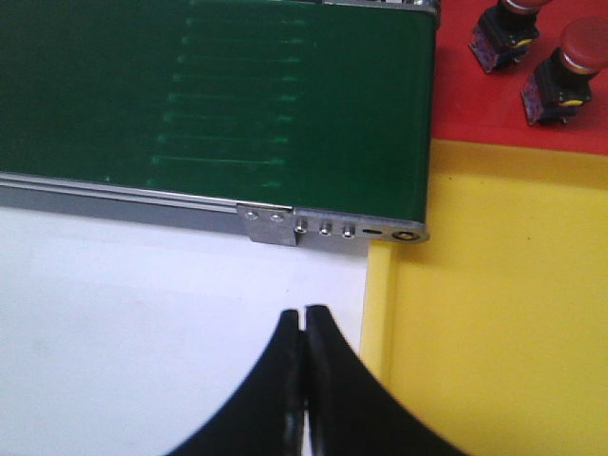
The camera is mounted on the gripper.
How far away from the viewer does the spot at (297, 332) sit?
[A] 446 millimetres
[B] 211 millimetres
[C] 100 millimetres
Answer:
[C] 100 millimetres
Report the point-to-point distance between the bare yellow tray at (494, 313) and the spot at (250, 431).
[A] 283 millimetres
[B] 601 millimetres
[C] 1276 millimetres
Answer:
[A] 283 millimetres
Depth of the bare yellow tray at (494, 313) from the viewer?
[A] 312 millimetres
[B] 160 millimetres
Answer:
[A] 312 millimetres
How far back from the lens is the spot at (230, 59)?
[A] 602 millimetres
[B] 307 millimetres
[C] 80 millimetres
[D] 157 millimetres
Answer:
[B] 307 millimetres
